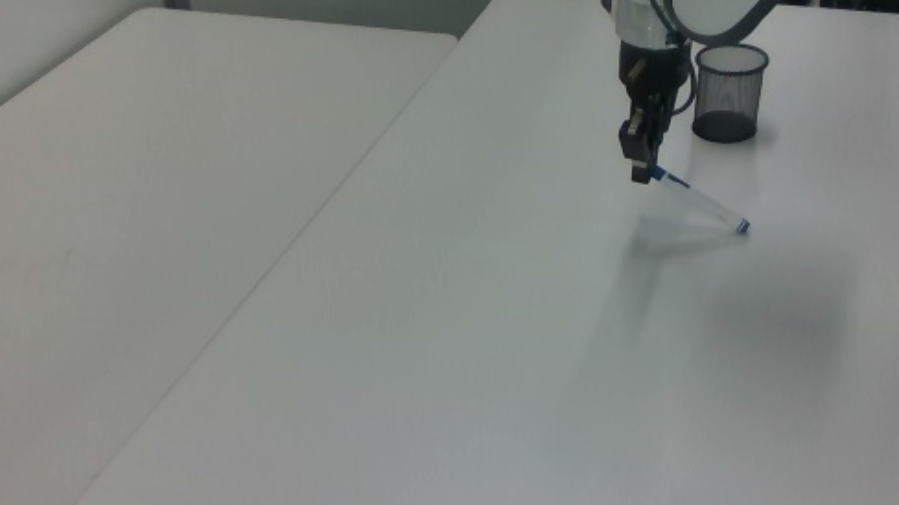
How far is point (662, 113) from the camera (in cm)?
121.1
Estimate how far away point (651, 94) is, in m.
1.185
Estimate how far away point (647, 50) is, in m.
1.181
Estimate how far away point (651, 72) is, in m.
1.170
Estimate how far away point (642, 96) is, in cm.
118.9
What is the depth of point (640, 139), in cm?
119.0
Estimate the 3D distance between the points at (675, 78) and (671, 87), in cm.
1.1
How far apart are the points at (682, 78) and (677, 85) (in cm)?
1.0
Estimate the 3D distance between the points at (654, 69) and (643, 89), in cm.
2.7
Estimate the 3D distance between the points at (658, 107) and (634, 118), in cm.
3.4
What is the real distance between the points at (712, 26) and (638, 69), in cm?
17.3
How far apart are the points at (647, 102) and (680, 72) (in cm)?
4.5
